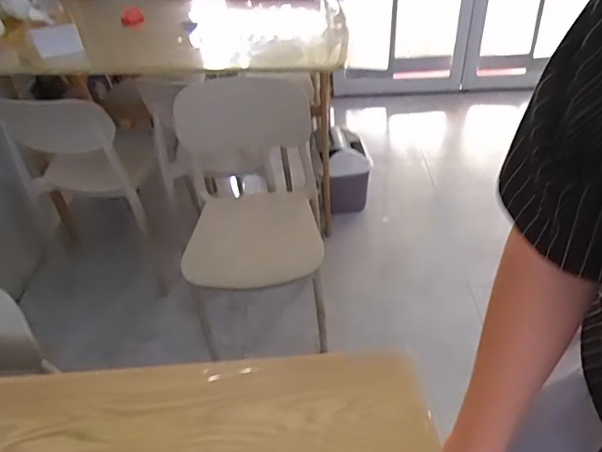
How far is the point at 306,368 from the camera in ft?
2.283

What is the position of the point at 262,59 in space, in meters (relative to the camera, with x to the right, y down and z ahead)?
(-0.110, -0.500, 1.471)

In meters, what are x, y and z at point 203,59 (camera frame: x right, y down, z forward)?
(-0.292, -0.515, 1.539)

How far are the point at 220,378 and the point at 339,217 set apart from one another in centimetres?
130.1

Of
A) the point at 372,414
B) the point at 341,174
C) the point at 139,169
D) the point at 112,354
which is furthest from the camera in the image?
the point at 341,174

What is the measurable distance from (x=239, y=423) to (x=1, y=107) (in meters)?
1.033

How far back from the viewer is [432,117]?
8.534 ft

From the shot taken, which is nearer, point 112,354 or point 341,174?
point 112,354

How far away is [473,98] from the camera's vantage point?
263.9 cm

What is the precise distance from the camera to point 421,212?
201.9 cm

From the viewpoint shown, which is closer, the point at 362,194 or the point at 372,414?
the point at 372,414

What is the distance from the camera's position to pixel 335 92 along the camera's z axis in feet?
8.389

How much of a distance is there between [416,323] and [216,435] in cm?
105.3

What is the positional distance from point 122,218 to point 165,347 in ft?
1.947

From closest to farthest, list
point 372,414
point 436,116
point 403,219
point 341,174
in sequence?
point 372,414, point 341,174, point 403,219, point 436,116

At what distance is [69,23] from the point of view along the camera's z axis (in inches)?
58.32

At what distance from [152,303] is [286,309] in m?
0.417

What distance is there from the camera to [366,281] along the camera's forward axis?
168.5 cm

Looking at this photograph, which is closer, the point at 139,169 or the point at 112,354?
the point at 112,354

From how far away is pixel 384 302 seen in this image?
1.622 meters

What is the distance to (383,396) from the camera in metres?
0.656

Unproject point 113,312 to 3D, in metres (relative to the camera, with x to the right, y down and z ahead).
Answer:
(-0.551, 0.260, 1.547)

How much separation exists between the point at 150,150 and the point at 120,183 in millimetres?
133
